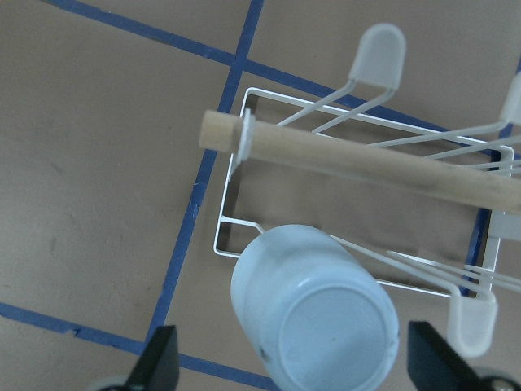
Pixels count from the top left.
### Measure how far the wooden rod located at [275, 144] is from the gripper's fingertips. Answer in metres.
It measures 0.081 m.

